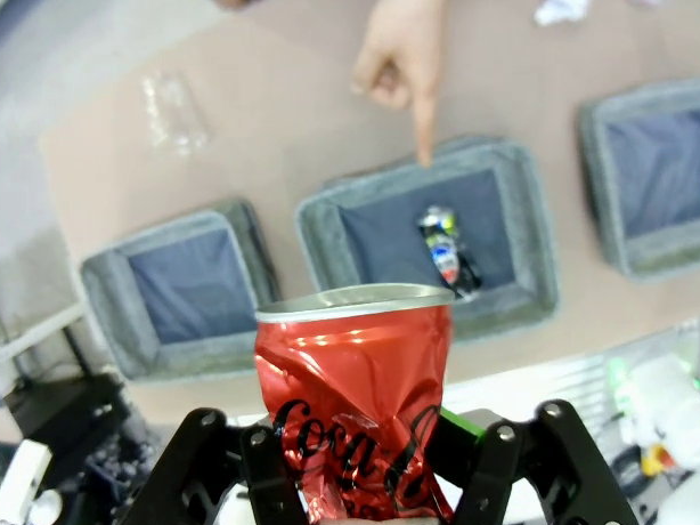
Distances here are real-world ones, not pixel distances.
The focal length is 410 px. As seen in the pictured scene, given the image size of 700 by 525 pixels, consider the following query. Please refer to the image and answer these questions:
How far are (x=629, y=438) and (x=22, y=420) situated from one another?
208.3cm

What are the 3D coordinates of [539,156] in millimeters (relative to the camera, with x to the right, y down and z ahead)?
(243, -136, 489)

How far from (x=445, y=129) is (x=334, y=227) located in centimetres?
19.1

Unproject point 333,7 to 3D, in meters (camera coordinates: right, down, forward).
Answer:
(-0.021, -0.334, 0.478)

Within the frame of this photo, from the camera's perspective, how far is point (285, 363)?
104 mm

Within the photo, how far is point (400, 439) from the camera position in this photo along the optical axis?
0.10m

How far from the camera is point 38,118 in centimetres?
155.2

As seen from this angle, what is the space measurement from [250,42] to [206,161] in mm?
179

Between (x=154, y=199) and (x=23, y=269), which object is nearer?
(x=154, y=199)

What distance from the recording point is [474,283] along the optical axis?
501 mm

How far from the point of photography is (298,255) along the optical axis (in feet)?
1.89

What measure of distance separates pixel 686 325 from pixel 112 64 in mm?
2088

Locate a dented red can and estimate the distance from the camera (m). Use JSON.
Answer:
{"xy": [355, 379], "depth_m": 0.101}

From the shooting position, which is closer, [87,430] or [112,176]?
[112,176]

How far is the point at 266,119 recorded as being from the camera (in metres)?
0.53

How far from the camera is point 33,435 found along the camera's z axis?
1.13 metres

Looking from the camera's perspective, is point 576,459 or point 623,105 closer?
point 576,459

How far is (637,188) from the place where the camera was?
18.41 inches
